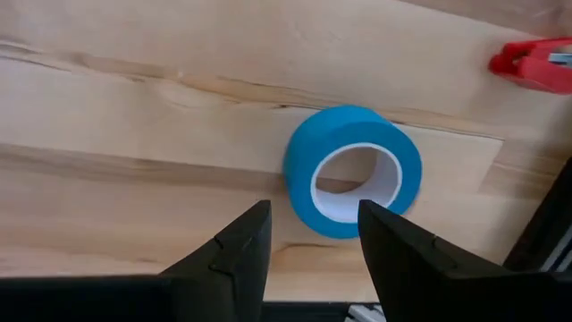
Operator: Which would the camera see as farther away: the blue tape roll at (352, 170) or the spot at pixel (448, 248)?
Robot: The blue tape roll at (352, 170).
Operator: Tell which is farther away: the spot at pixel (104, 240) or the spot at pixel (24, 160).
Robot: The spot at pixel (104, 240).
Operator: If you measured straight from the spot at pixel (501, 142) to the blue tape roll at (352, 170) with a ruler, what would you get?
Robot: 86 mm.
Operator: Tell me the distance between the spot at pixel (496, 73) and the spot at pixel (104, 240).
Robot: 222 mm.
Operator: Could you figure out which of the spot at pixel (541, 92) and the spot at pixel (472, 247) is farther away?
Robot: The spot at pixel (472, 247).
Operator: What distance is the spot at pixel (501, 142) from the camera at?
Robot: 160 mm.
Operator: What depth would a depth sensor at the camera report for the spot at pixel (496, 73)?
Robot: 140 mm.
